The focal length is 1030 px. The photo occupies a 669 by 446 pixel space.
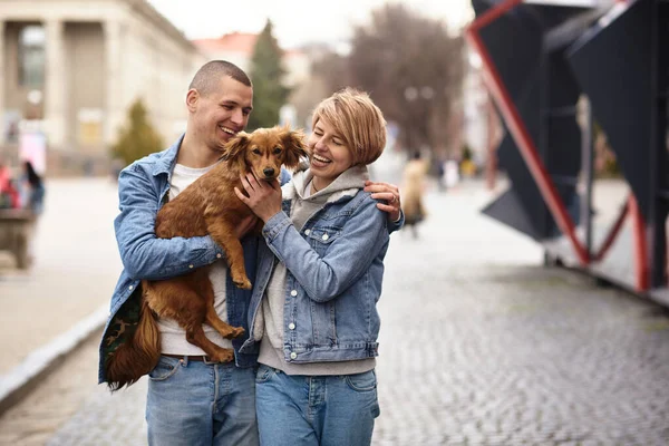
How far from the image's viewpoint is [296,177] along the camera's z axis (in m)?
3.32

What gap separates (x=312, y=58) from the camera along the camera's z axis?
70312 mm

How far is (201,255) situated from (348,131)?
1.93 feet

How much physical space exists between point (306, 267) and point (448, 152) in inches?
2598

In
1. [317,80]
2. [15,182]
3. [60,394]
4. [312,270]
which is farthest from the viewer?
[317,80]

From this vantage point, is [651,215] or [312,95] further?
[312,95]

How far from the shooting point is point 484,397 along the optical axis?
734 cm

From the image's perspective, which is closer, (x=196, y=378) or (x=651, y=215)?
(x=196, y=378)

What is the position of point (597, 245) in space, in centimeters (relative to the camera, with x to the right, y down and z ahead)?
(347, 30, 1359)

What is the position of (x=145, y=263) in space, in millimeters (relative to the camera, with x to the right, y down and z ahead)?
(-579, 125, 3150)

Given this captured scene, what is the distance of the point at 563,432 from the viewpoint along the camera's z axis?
6.38m

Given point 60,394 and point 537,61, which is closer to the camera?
point 60,394

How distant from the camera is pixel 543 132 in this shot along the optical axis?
15344 mm

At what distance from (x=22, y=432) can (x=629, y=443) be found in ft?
12.5

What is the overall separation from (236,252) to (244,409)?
518 millimetres

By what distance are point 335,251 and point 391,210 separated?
9.3 inches

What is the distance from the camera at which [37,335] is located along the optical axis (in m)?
9.76

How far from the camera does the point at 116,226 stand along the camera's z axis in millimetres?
3346

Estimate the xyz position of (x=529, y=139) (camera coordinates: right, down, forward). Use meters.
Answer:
(2.84, -1.21, 15.02)

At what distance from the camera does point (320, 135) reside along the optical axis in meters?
3.19

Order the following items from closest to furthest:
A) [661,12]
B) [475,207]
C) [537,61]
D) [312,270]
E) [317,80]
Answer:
[312,270] < [661,12] < [537,61] < [475,207] < [317,80]

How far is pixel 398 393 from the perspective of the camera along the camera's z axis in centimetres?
747

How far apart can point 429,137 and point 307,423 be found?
65.6m
